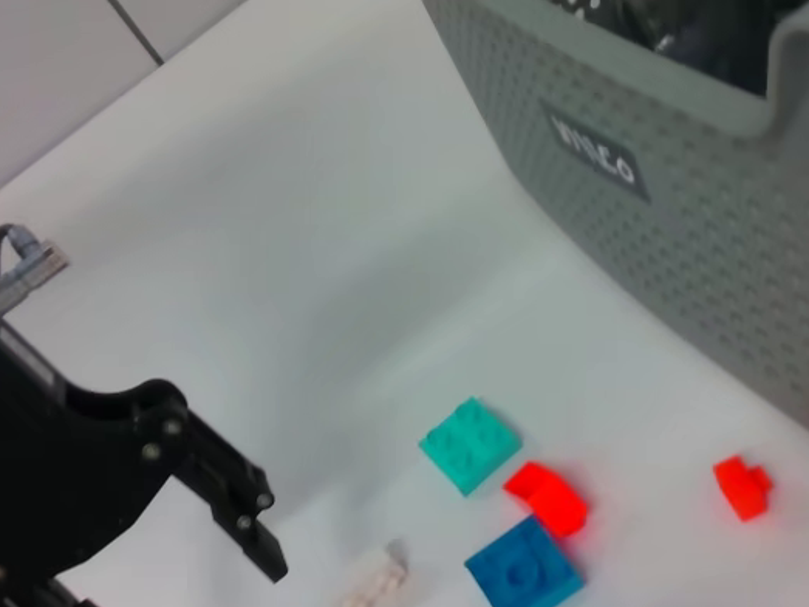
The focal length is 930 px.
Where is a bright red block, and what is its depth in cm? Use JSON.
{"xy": [546, 497], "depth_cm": 34.4}
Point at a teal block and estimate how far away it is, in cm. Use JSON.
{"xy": [469, 445], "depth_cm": 38.2}
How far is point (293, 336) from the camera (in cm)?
48.5
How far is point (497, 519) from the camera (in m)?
0.367
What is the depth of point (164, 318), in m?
0.548
